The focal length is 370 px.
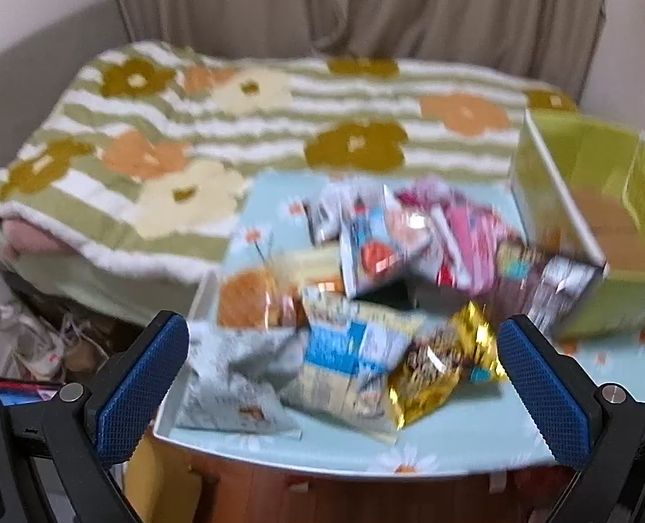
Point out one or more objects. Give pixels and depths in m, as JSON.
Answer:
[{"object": "grey bag", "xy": [231, 382], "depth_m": 0.277}, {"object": "blue-and-white bag", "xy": [344, 353], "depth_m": 0.293}, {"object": "empty green cardboard box", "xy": [629, 216], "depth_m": 0.449}, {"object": "light-blue daisy cloth", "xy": [463, 417], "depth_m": 0.314}, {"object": "gold bag", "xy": [434, 364], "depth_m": 0.310}]

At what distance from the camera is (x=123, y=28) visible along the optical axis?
4.077 feet

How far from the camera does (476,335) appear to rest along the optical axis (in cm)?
32.9

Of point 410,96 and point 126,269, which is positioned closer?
point 126,269

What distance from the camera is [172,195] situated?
0.78 meters

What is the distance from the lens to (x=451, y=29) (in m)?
1.22

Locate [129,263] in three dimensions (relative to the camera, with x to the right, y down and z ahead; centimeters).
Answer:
(-40.0, 1.5, 68.6)

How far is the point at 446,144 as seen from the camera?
917 mm

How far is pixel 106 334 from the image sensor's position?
1.00 metres

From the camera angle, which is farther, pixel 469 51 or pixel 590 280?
pixel 469 51

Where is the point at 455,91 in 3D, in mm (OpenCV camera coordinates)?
(455, -579, 1098)

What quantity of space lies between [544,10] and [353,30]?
0.86 m

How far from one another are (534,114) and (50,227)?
0.98 metres

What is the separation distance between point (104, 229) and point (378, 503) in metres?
0.96

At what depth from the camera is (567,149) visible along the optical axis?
0.46 m

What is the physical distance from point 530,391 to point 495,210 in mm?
459

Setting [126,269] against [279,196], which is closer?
[279,196]

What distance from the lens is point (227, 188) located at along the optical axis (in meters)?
0.81
